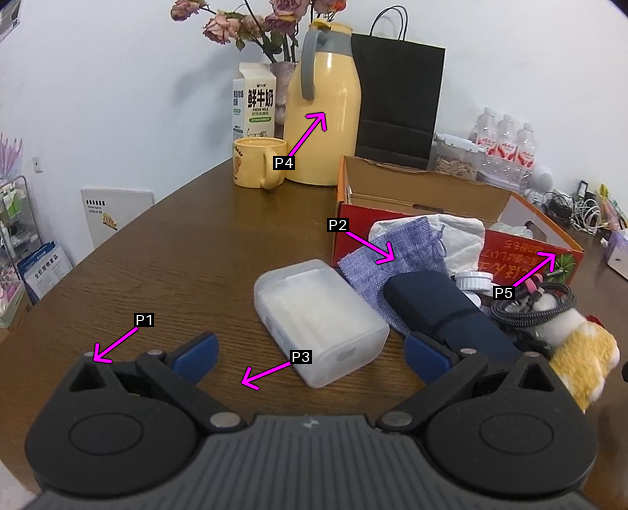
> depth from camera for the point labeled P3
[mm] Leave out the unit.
179
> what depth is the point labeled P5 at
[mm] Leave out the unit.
256
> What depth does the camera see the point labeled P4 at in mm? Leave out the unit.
454
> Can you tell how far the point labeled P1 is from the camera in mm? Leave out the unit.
75
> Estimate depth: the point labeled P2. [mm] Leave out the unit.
257
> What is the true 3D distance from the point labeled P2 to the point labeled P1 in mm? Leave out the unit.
235
